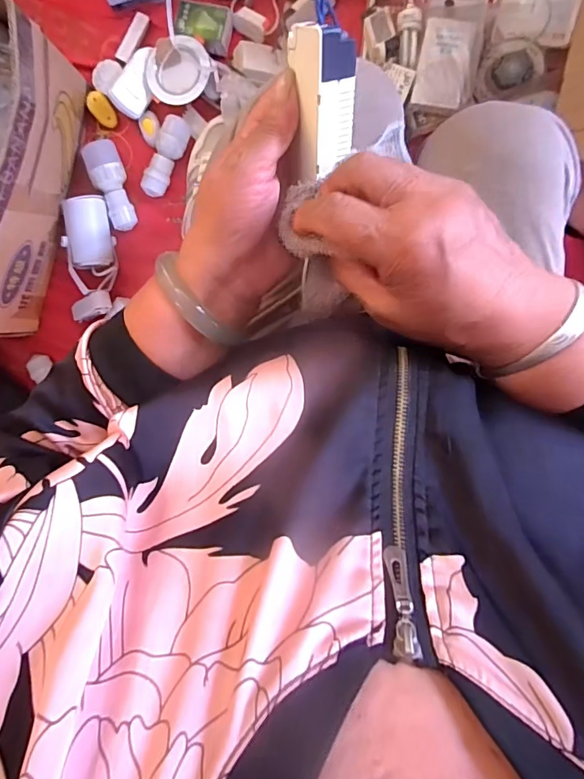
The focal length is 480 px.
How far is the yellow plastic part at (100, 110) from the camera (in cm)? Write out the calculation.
Opposite edges: (88, 92), (114, 129)
Actual size ~ 7.5 cm
Size in the image = sqrt((114 - 88)**2 + (129 - 92)**2) = 45 px
Depth = focal length * actual size / size in the image = 480 * 7.5 / 45 = 80.0 cm
